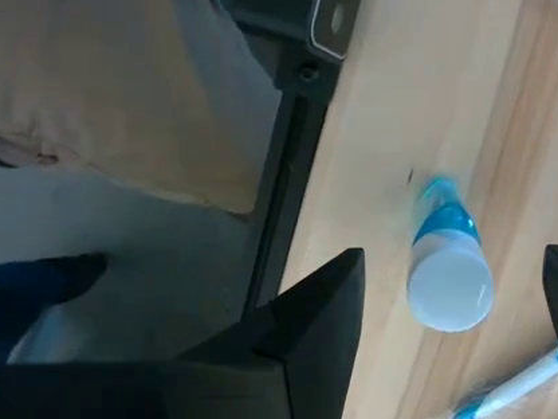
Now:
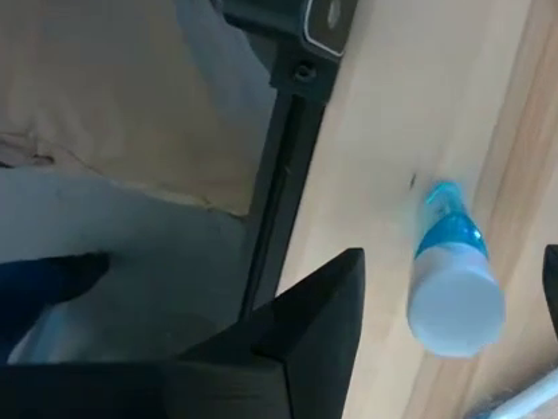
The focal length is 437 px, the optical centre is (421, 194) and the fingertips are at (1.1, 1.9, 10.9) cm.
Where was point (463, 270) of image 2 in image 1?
[457, 252]
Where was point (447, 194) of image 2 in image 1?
[443, 187]
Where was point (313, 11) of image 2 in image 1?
[318, 18]
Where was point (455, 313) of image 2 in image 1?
[447, 290]
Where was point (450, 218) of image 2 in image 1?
[445, 208]
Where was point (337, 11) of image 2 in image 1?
[340, 17]
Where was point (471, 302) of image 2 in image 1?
[465, 282]
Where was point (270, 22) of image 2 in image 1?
[279, 29]
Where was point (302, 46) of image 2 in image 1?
[308, 50]
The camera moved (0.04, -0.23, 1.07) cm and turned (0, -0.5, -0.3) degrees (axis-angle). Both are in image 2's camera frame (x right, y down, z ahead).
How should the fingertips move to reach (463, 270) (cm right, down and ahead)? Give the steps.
Match in image 1: (457, 252)
Lens distortion: small
With the camera's turn undone = (457, 252) rotated by (0, 0.5, 0.3) degrees = (461, 252)
Disparity in y = 252 - 270 = -18 px
Pixels from centre = 252 - 194 = 58 px
Depth = (focal length × move down - pixels from centre × move ahead) / disparity = (437 × (-0.23) - 58 × 1.07) / (-18) = (-100.51 - 62.06) / (-18) = -162.57 / (-18) = 9.0 cm
Right of the camera = (x - centre x) × depth / focal length = (463 - 421) × 9.0 / 437 = 0.9 cm
Down from the camera = (y - centre y) × depth / focal length = (270 - 194) × 9.0 / 437 = 1.6 cm
From the fingertips = (right, down, depth) - fingertips = (0.9, 1.6, 9.0) - (1.1, 1.9, 10.9) = (-0.2, -0.3, -1.9) cm
Between the fingers? yes
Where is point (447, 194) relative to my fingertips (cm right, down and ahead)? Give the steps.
Match in image 1: (443, 187)
Lens distortion: small
With the camera's turn undone = (443, 187) rotated by (0, 0.5, 0.3) degrees = (447, 187)
Disparity in y = 187 - 194 = -7 px, too small to triangulate
Depth ≈ 16.6 cm
Right of the camera = (x - centre x) × depth / focal length = (447 - 421) × 16.6 / 437 = 1.0 cm
Down from the camera = (y - centre y) × depth / focal length = (194 - 194) × 16.6 / 437 = 0.0 cm
From the fingertips = (right, down, depth) - fingertips = (1.0, 0.0, 16.6) - (1.1, 1.9, 10.9) = (-0.1, -1.9, 5.7) cm
Between the fingers? no
